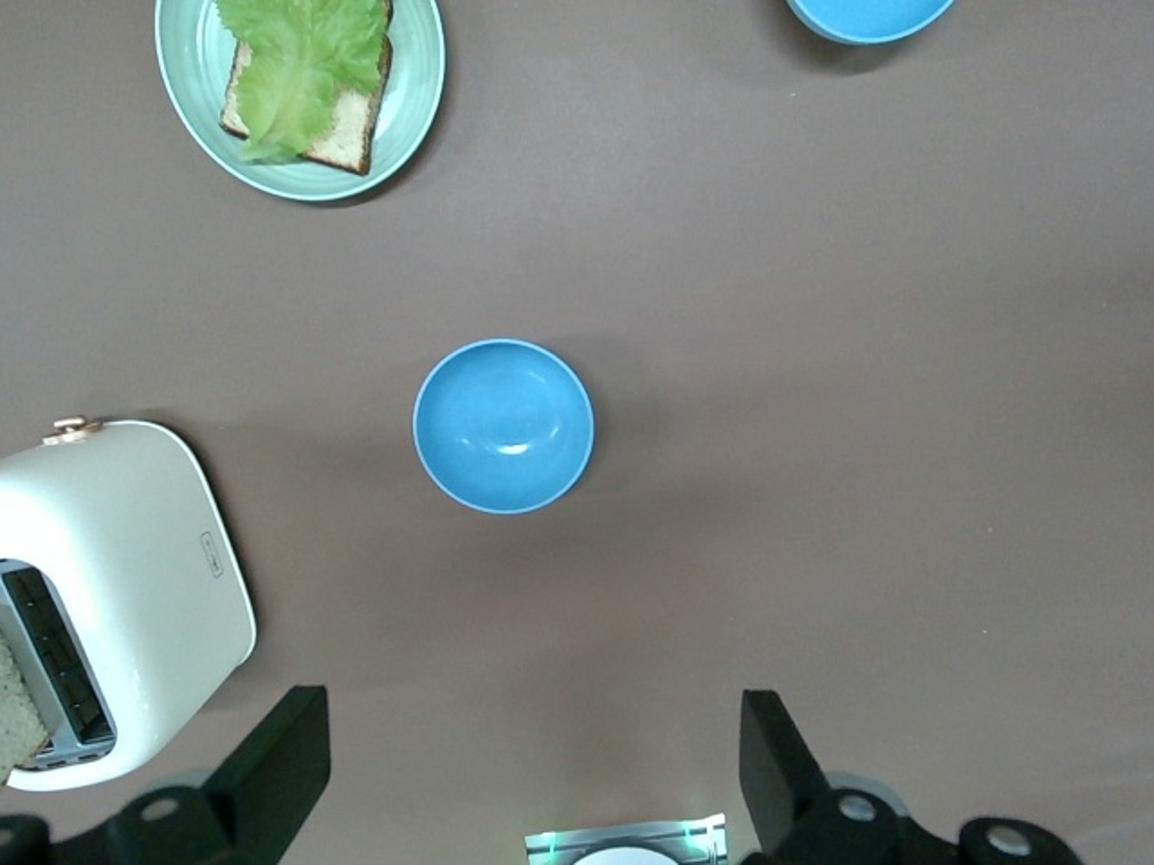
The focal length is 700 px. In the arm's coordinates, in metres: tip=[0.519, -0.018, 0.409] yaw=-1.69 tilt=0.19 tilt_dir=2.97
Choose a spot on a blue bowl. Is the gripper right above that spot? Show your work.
Blue bowl: pixel (502, 415)
Going straight down, the gripper lands at: (572, 383)
Gap right in the image ~ -0.058 m
Gap up in the image ~ -0.029 m
Image right, in the arm's axes = (cos(yaw), sin(yaw)) = (cos(-1.69), sin(-1.69)) = (-0.119, -0.993)
Image up, in the arm's axes = (-sin(yaw), cos(yaw)) = (0.993, -0.119)
Move = gap right * image right + gap up * image up = -0.058 * (-0.119, -0.993) + (-0.029) * (0.993, -0.119) = (-0.022, 0.061) m
Target = tip + move = (0.519, -0.018) + (-0.022, 0.061) = (0.497, 0.043) m
Length of the move = sqrt((-0.022)**2 + 0.061**2) = 0.065 m
Lined up (within 0.02 m)? 0.065 >= 0.02, so no
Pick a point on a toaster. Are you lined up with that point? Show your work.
Toaster: pixel (127, 608)
Going straight down, the gripper lands at: (572, 383)
Gap right in the image ~ -0.295 m
Gap up in the image ~ -0.121 m
Image right, in the arm's axes = (cos(yaw), sin(yaw)) = (cos(-1.69), sin(-1.69)) = (-0.119, -0.993)
Image up, in the arm's axes = (-sin(yaw), cos(yaw)) = (0.993, -0.119)
Move = gap right * image right + gap up * image up = -0.295 * (-0.119, -0.993) + (-0.121) * (0.993, -0.119) = (-0.085, 0.307) m
Target = tip + move = (0.519, -0.018) + (-0.085, 0.307) = (0.434, 0.289) m
Length of the move = sqrt((-0.085)**2 + 0.307**2) = 0.319 m
Lined up (within 0.02 m)? 0.319 >= 0.02, so no
